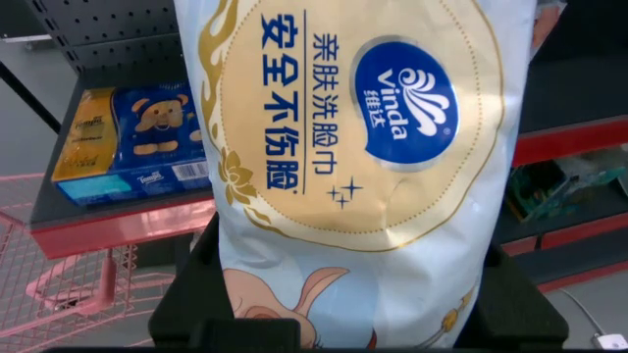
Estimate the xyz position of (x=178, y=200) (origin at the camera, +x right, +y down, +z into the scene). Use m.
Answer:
(-0.151, 0.024, 0.373)

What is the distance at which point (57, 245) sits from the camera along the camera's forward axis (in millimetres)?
374

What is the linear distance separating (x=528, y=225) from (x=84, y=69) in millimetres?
1022

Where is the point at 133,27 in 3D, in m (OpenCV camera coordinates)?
(-0.281, -0.243, 0.519)

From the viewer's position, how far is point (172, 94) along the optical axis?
0.411m

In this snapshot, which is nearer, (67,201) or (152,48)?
(67,201)

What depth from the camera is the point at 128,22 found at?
1.678 ft

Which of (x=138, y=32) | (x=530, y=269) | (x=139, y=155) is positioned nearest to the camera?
(x=139, y=155)

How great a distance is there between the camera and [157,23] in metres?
0.518

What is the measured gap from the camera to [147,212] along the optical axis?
1.230ft

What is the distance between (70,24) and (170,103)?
0.263 m

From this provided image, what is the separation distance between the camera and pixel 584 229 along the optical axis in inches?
32.82

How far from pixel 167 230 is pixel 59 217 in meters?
0.113

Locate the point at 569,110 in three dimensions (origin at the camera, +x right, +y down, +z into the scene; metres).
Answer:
(0.371, -0.099, 0.458)

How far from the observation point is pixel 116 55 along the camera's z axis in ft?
1.782

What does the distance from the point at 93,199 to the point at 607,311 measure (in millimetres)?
1586

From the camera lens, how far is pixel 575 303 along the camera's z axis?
3.803 feet

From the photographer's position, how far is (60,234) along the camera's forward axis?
0.367m

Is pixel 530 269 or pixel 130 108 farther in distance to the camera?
pixel 530 269

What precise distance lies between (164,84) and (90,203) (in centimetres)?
17.3

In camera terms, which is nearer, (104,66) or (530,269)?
(104,66)

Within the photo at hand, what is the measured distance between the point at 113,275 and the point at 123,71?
13.55 inches

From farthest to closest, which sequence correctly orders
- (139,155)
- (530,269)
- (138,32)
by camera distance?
(530,269), (138,32), (139,155)
